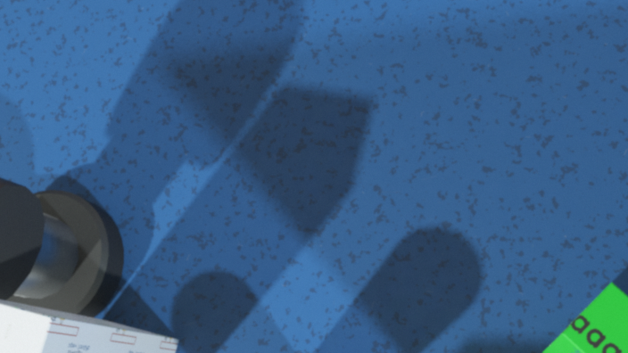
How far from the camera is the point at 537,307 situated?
55.4 cm

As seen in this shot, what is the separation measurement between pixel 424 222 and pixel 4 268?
30.0 cm

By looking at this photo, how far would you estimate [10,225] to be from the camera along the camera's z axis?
49.9cm

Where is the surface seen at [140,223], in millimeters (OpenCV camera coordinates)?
(-144, 39, 644)

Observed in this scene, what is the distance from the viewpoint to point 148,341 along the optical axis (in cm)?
55.9

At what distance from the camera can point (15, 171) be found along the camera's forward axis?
2.249 feet

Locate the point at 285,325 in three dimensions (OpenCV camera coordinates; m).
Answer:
(-0.022, 0.115, 0.593)

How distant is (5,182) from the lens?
49.6cm

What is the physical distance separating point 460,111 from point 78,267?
1.066 feet

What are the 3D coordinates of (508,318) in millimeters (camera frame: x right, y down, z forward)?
(142, 104, 557)

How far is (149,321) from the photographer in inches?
24.38

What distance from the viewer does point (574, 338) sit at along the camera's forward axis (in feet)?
1.228

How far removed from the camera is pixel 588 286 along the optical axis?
55.1cm

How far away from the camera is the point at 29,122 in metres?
0.696
